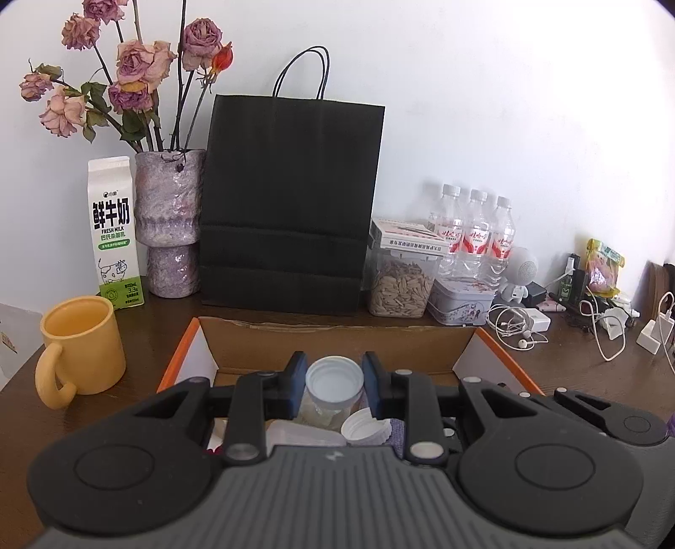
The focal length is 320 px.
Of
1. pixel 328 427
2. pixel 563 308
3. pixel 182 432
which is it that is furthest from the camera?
pixel 563 308

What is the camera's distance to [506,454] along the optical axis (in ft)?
0.171

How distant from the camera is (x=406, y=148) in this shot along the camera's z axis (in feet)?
1.714

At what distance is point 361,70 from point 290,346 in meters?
0.467

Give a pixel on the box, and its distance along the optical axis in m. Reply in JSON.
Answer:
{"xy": [338, 338], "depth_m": 0.328}

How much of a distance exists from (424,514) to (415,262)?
455mm

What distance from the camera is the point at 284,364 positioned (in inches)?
13.12

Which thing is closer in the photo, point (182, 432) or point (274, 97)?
point (182, 432)

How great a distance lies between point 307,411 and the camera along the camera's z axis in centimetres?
24.1

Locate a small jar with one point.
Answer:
(333, 393)

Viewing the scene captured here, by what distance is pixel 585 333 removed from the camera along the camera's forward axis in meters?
0.519

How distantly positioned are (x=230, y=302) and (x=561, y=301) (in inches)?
28.74

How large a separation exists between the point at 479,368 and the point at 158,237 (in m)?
0.470

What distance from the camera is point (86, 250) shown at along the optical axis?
1.701 ft

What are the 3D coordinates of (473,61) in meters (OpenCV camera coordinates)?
(0.270, -0.429, 0.458)

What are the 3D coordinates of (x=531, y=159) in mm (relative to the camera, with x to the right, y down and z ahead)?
(419, -261, 542)

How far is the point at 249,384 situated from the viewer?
0.090 m

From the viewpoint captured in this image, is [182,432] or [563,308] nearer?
[182,432]

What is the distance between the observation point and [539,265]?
640 millimetres
